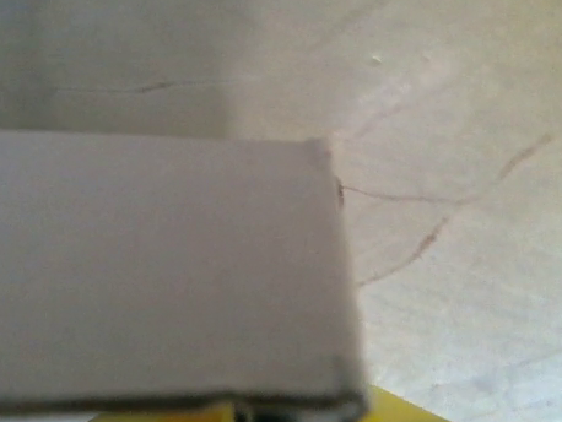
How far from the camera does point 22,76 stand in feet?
0.222

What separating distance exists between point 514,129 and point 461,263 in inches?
1.27

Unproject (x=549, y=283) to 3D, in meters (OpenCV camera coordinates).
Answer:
(0.061, 0.017, 0.113)

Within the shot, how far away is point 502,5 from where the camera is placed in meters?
0.071

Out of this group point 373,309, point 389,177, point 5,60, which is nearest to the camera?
point 5,60

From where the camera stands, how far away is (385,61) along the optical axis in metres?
0.074

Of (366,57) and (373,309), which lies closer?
(366,57)

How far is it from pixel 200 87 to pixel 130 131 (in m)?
0.014

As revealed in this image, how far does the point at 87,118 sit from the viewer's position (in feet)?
0.240

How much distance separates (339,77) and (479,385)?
10.4 centimetres

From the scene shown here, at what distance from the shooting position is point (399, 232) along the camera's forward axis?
97 mm

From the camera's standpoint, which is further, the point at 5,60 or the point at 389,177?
the point at 389,177

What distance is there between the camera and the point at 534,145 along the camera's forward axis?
0.087 m

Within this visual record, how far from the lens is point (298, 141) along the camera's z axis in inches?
3.15

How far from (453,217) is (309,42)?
0.047m

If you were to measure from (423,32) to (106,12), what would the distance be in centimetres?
4.6

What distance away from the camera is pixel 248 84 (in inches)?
2.88

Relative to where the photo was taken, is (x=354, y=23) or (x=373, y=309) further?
(x=373, y=309)

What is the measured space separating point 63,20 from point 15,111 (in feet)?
0.055

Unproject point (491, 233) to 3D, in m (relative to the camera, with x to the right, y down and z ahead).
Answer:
(0.043, 0.005, 0.100)

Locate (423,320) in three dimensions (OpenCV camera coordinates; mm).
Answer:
(34, 26, 116)

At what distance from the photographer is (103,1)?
63mm

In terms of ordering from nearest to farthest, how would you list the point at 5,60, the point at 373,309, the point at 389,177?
the point at 5,60, the point at 389,177, the point at 373,309
